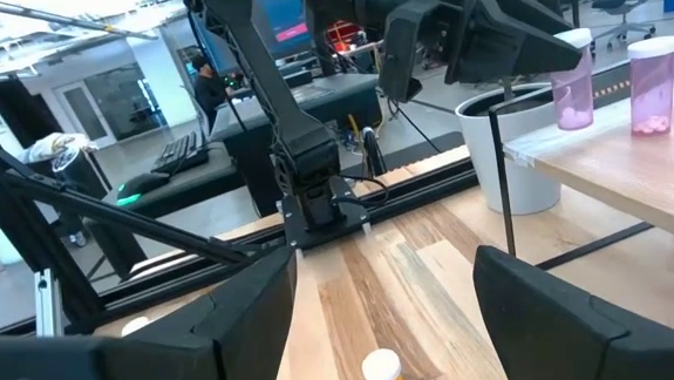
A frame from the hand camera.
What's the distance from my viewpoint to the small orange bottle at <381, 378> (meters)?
0.253 m
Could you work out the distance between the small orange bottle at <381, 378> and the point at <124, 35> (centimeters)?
481.1 cm
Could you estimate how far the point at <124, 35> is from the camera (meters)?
4.105 m
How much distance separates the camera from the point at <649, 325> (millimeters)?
60 mm
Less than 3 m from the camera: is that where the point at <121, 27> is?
No
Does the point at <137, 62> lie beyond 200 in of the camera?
No
